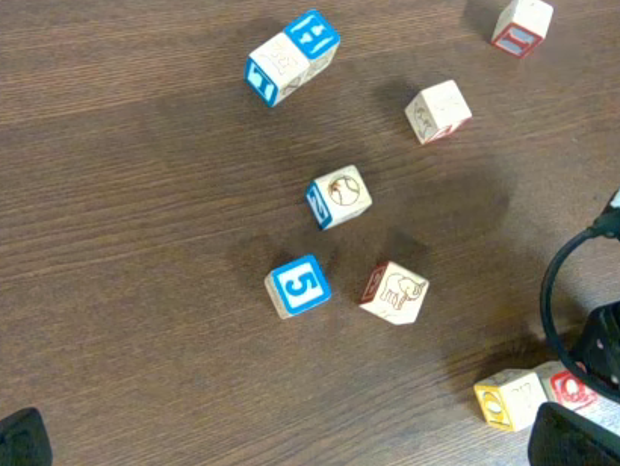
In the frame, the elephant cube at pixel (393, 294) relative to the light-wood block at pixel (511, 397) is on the left.
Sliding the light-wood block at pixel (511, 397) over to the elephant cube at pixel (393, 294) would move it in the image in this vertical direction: up.
